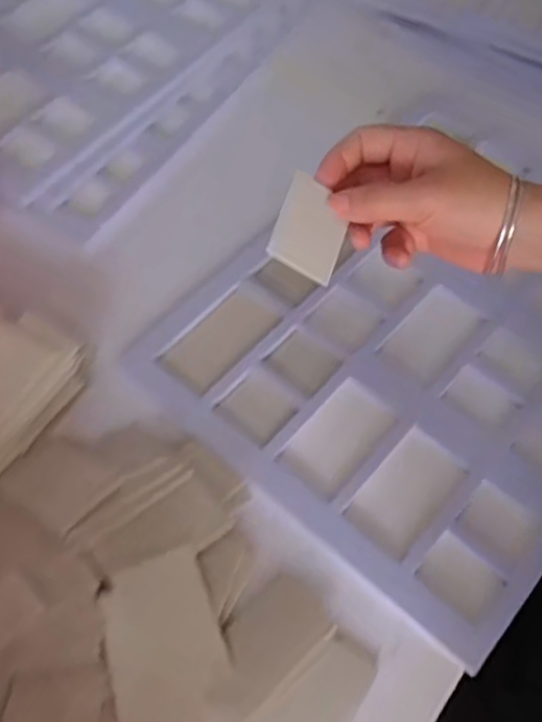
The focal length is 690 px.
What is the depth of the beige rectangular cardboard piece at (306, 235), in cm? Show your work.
Opposite edges: (326, 187), (293, 270)
Real size ≈ 5.1 cm
Apparent size = sqrt((326 - 293)^2 + (270 - 187)^2) = 89 px
Depth = focal length * real size / apparent size = 690 * 5.1 / 89 = 39.5 cm
